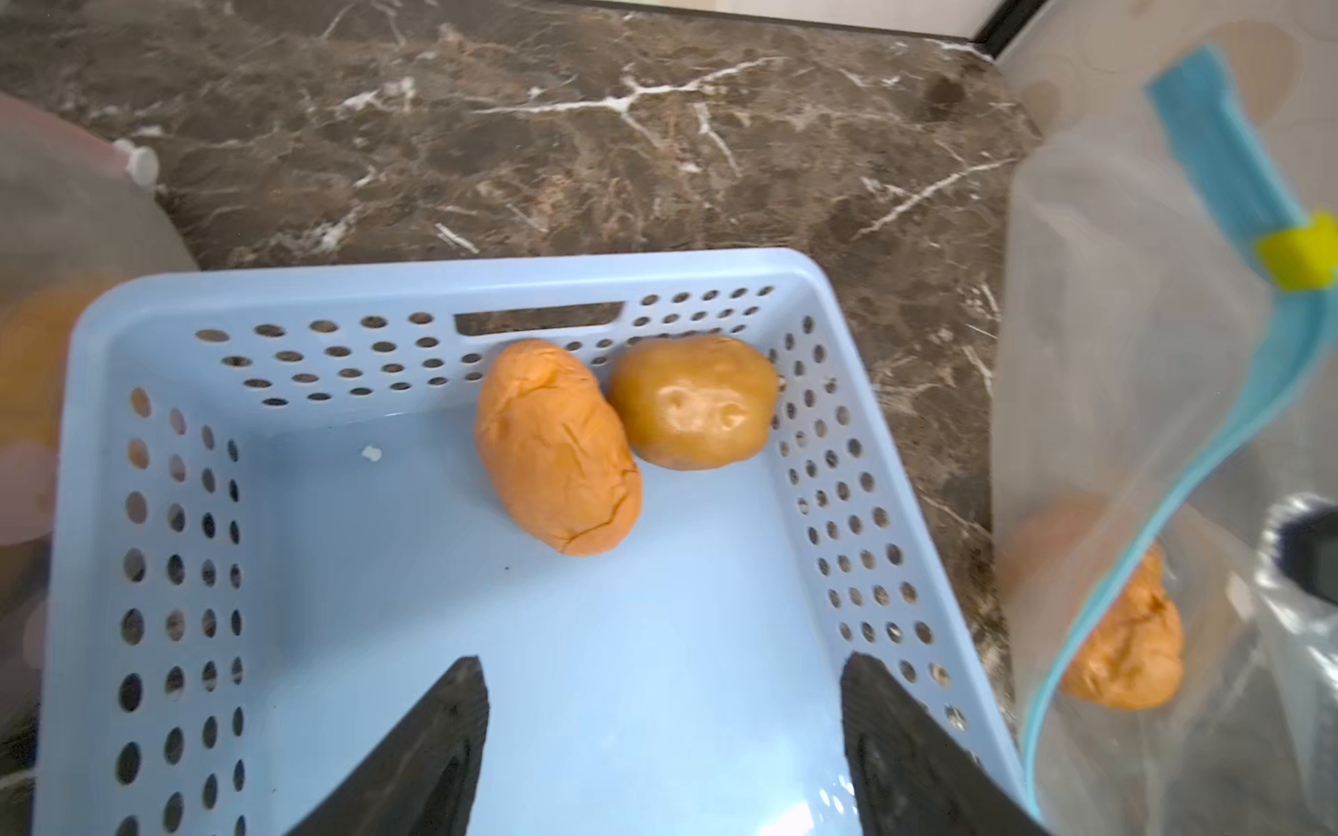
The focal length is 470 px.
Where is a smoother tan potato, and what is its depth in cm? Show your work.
Pixel: (695, 401)
Edges: (693, 336), (693, 470)
Size in pixels = 470 − 336 = 134 px
Physical size ≈ 5.8 cm
Depth = focal length × physical size / size in pixels = 470 × 5.8 / 134 = 20.3 cm
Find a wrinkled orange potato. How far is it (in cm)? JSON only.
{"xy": [558, 448], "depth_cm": 17.9}
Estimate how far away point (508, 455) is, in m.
0.179
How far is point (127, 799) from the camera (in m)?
0.108
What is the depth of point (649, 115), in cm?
34.0
